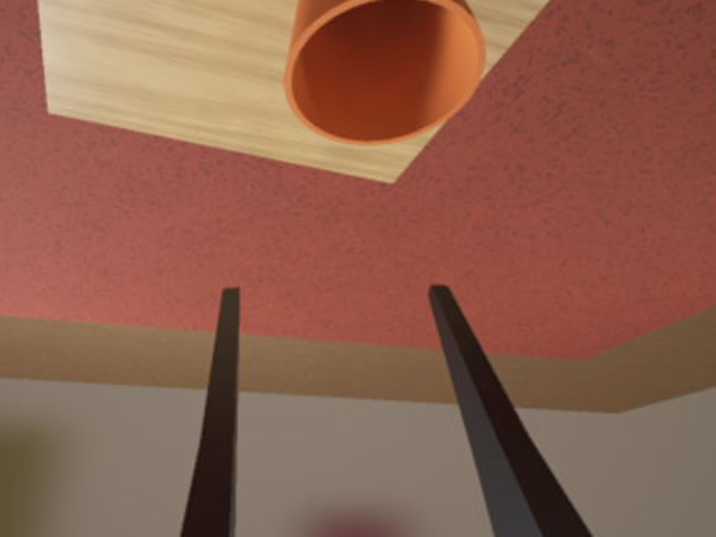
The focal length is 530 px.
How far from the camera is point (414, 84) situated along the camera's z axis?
26.1 centimetres

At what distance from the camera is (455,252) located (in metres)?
0.55

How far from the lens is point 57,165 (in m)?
0.38

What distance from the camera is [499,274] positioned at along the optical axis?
60.3cm

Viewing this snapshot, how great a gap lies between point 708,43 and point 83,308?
0.63m

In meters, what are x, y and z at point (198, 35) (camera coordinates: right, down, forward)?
(-0.092, -0.133, 0.292)

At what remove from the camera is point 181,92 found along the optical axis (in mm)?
327

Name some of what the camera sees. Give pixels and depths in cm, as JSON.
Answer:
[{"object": "cup", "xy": [384, 43], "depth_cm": 27.4}]

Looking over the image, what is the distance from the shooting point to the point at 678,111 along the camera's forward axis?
39.5 cm

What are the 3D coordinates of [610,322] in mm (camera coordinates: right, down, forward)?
(318, 70, 754)

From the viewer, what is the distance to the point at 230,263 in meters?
0.54

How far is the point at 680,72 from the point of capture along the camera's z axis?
1.187 ft
